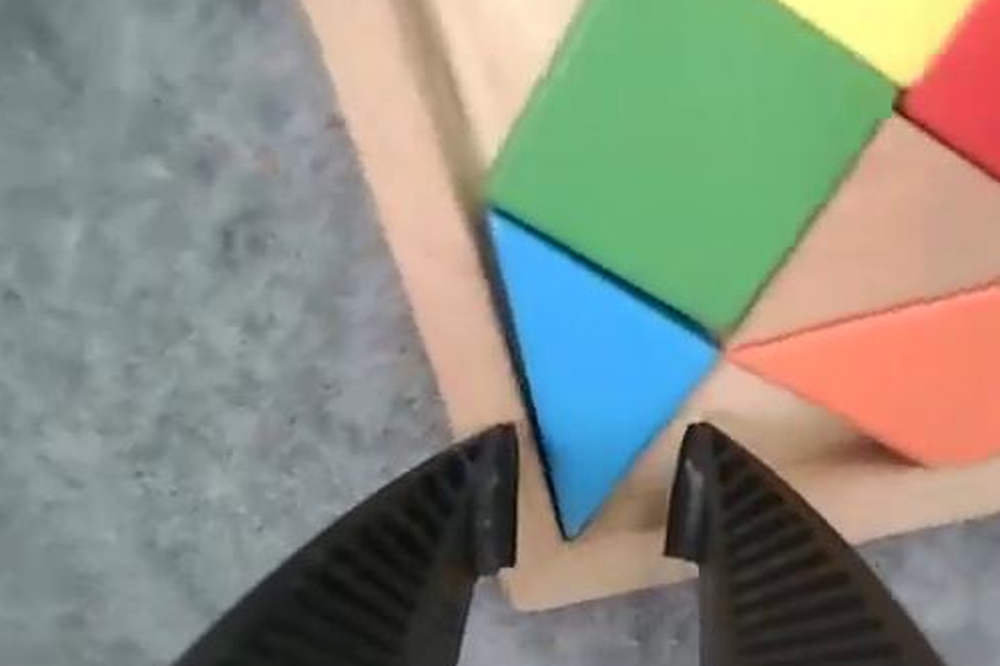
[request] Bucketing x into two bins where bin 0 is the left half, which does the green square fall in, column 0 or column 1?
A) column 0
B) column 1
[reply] B
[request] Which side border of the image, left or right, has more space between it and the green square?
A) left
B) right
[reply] A
